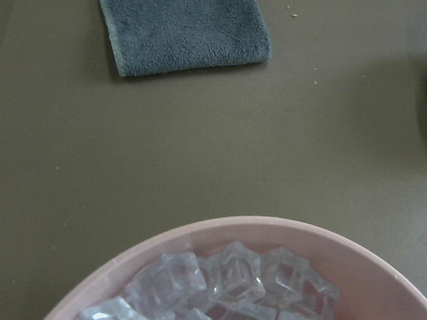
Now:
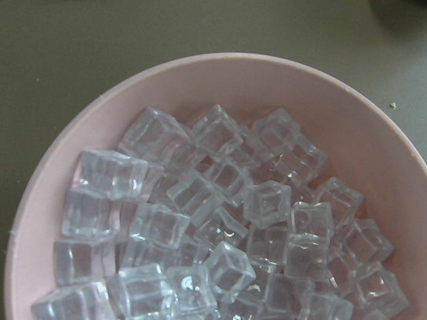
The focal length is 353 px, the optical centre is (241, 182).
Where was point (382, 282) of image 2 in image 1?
out of view
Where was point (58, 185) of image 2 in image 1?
out of view
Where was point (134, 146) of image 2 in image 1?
[142, 297]
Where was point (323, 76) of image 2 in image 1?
[368, 256]
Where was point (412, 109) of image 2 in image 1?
out of view
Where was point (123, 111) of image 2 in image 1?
[136, 266]
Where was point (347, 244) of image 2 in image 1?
out of view
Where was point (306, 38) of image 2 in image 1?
[347, 154]
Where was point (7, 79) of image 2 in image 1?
[27, 164]
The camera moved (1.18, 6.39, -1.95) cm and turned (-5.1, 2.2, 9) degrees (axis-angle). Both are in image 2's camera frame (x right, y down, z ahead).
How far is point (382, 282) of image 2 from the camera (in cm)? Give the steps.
In image 1: out of view, so can't triangulate
Depth by eye: about 19.3 cm
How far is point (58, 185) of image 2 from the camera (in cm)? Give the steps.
In image 1: out of view, so can't triangulate
Depth by eye: about 16.0 cm
